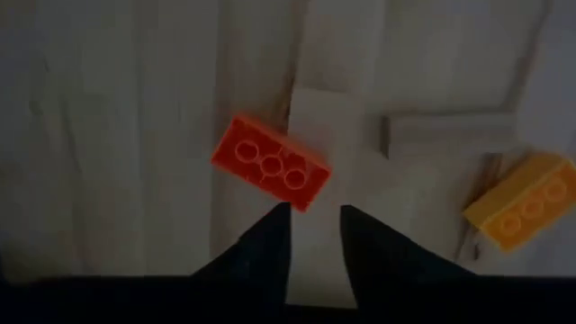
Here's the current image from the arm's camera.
Is the yellow-orange block at (533,197)'s pixel column index in the image lower than the orange brick at (256,153)'s?
=> No.
Is the yellow-orange block at (533,197) more or less of a hazard to an arm working on the left side of the view than to one on the right?
=> Less.
